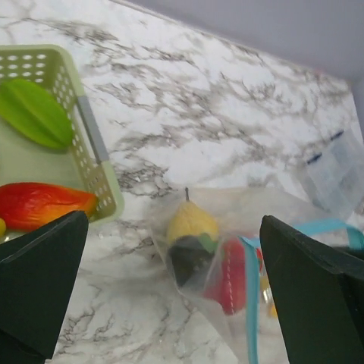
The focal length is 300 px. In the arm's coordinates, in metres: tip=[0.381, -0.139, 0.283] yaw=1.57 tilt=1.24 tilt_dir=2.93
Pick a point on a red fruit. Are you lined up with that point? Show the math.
Red fruit: at (33, 203)
Spot straight below the gripper: (67, 257)
Error right in the picture ≈ -0.050 m
Error up in the picture ≈ 0.050 m
Picture right, in the arm's axes = (cos(yaw), sin(yaw)) = (cos(1.57), sin(1.57)) = (0.001, 1.000)
Picture up, in the arm's axes = (-sin(yaw), cos(yaw)) = (-1.000, 0.001)
Move = error right × picture right + error up × picture up = -0.050 × (0.001, 1.000) + 0.050 × (-1.000, 0.001) = (-0.050, -0.050) m
Target = tip + move = (0.381, -0.139) + (-0.050, -0.050) = (0.331, -0.189) m
Length of the move = √((-0.050)² + (-0.050)²) = 0.071 m
Lined up (within 0.02 m)? 0.071 ≥ 0.02, so no
